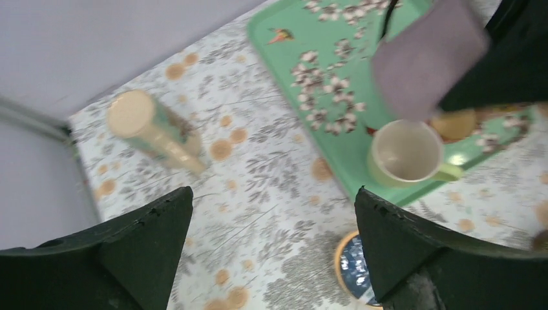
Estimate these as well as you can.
Prompt: If I add a logo on one half, which half makes it overlap the yellow mug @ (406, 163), right or left?
Response: Right

Prompt: Laying a cloth over one half of the frame, right or left, which half leaves the yellow mug covered?
Response: Right

